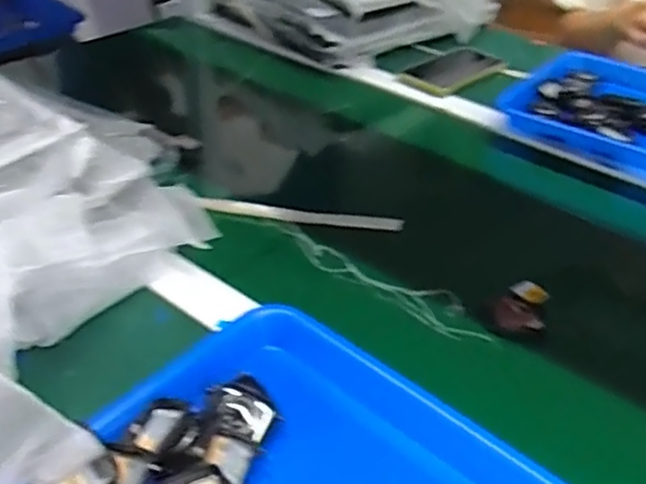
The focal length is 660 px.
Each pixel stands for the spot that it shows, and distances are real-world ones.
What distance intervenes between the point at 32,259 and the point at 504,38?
85.2 centimetres

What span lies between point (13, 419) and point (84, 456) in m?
0.042

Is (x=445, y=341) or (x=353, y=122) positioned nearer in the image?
(x=445, y=341)

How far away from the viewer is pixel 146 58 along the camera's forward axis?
1.158m

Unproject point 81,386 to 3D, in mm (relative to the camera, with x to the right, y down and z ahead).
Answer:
(-172, 103, 482)

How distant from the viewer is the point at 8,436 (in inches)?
14.25

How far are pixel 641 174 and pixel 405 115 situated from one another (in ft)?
1.161

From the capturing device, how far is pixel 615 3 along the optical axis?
0.961 m

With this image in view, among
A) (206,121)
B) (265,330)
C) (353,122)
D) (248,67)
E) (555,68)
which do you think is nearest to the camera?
(265,330)

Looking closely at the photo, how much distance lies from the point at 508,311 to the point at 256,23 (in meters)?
0.655

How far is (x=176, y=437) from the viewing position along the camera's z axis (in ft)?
1.257

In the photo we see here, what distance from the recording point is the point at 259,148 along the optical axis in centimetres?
154.2

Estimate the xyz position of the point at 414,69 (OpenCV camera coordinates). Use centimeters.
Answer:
(13.0, -24.7, 92.7)

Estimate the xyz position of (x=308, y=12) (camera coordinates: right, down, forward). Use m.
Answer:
(-0.019, -0.296, 0.841)

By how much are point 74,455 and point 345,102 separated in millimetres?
683

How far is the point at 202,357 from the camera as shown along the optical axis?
17.25 inches

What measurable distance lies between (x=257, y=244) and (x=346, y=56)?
39.6cm

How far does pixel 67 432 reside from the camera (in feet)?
1.172

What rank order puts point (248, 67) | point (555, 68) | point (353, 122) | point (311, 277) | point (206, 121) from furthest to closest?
point (206, 121) → point (248, 67) → point (353, 122) → point (555, 68) → point (311, 277)

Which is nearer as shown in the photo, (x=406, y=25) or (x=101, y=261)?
(x=101, y=261)

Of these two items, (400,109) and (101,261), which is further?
(400,109)

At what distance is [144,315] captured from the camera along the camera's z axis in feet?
1.683

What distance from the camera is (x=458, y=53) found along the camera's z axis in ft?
3.104
